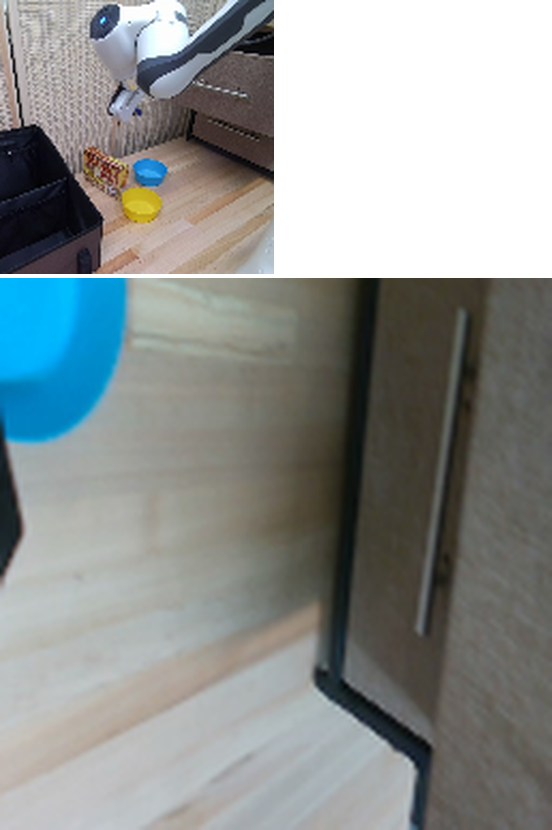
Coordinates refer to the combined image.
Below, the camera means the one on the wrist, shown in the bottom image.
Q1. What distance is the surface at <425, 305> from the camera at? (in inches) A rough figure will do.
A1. 20 in.

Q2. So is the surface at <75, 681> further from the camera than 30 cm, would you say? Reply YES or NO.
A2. YES.

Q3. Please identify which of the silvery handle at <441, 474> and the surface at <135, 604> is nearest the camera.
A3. The surface at <135, 604>.

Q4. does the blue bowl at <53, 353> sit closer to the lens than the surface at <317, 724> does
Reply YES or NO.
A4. YES.

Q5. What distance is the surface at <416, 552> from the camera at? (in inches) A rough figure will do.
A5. 21 in.

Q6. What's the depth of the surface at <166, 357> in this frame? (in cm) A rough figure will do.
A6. 39 cm.

